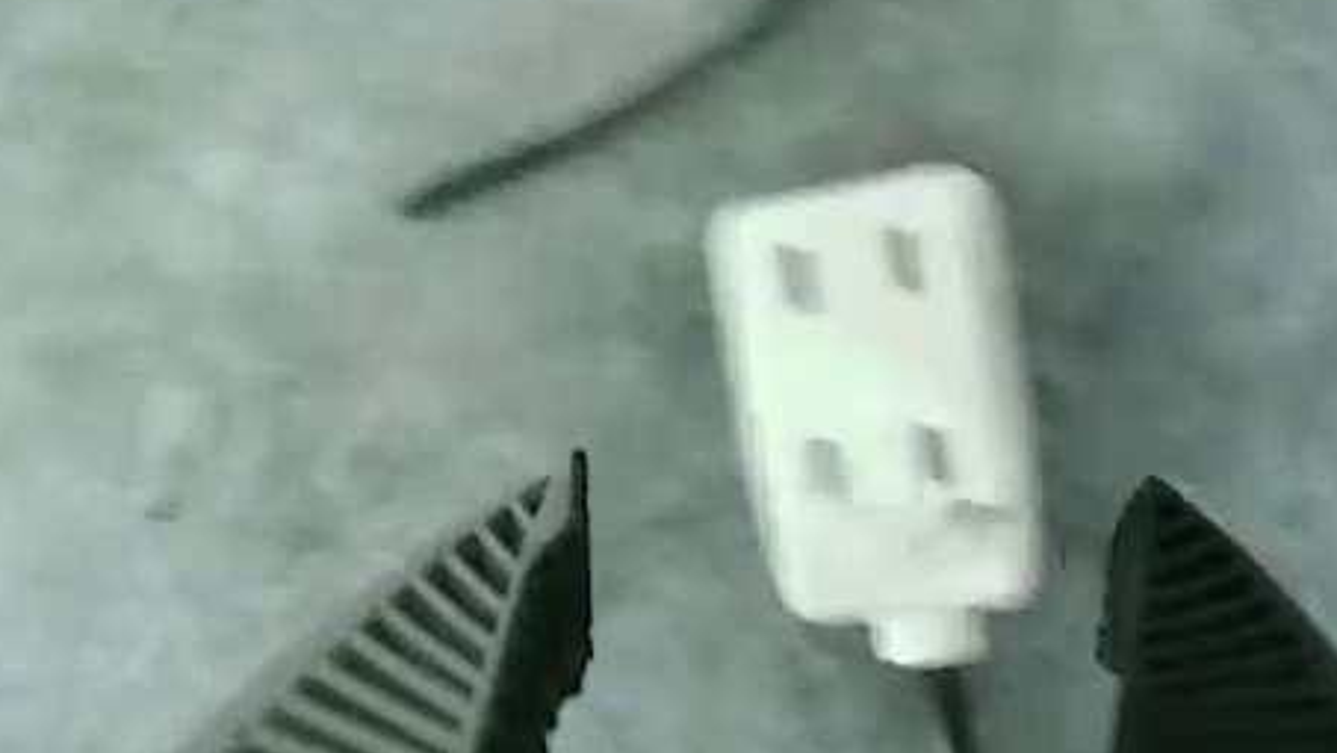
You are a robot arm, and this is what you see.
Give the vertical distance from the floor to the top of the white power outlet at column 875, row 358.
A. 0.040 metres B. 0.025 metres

B. 0.025 metres

